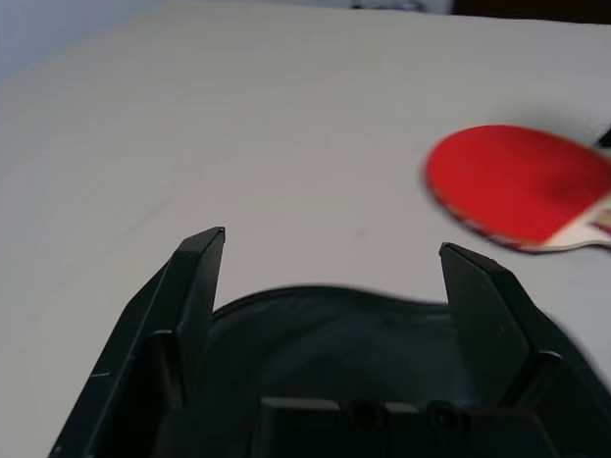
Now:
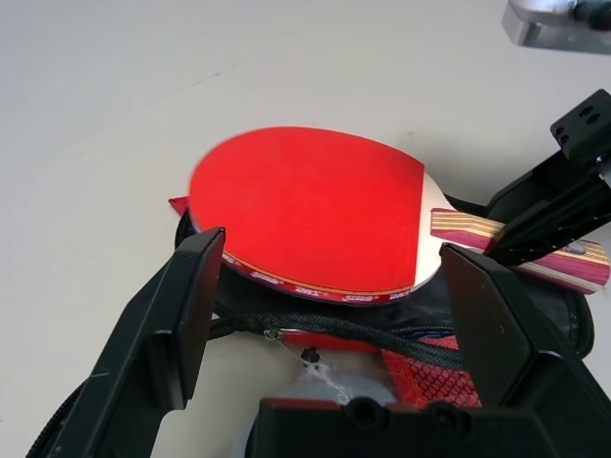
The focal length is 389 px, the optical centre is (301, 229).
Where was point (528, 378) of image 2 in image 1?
on the gripper
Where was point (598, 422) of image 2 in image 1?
on the gripper
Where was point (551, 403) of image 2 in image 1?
on the gripper
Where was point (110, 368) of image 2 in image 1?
on the gripper
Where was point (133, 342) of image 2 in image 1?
on the gripper
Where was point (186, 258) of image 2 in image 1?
on the gripper
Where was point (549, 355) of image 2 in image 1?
on the gripper
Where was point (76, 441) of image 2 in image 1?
on the gripper
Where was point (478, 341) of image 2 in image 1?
on the gripper
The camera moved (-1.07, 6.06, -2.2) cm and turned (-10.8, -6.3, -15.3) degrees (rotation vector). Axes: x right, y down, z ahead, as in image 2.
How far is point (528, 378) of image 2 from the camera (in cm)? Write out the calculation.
Match in image 1: it moves with the camera, so can't triangulate
Estimated depth: about 8.1 cm
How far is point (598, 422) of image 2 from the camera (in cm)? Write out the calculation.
Match in image 1: it moves with the camera, so can't triangulate
Estimated depth: about 6.8 cm
